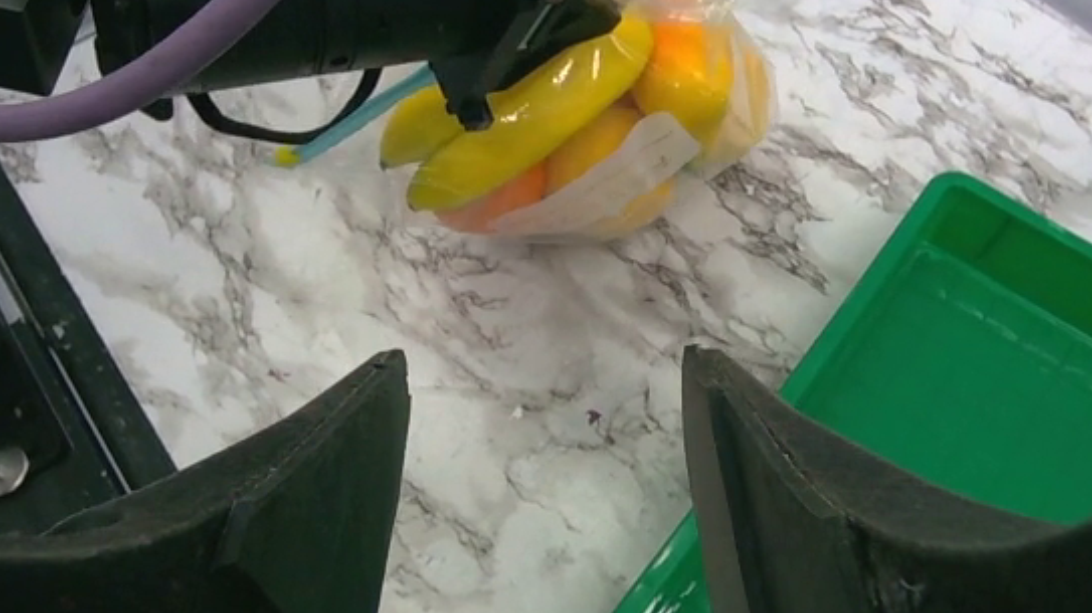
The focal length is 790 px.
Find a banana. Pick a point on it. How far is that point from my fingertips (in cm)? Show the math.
Where the fingertips would meet: at (548, 368), depth ≈ 14.9 cm
Banana: at (423, 127), depth ≈ 38.9 cm
Forward = object depth - fingertip depth = 38.9 - 14.9 = 24.0 cm
Right of the fingertips ≈ -7.1 cm
Down from the fingertips ≈ -8.7 cm
Distance = sqrt(forward^2 + right^2 + down^2) = sqrt(24.0^2 + (-7.1)^2 + (-8.7)^2) = 26.5 cm
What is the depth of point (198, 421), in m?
0.48
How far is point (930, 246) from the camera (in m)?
0.52
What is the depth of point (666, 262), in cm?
52.5
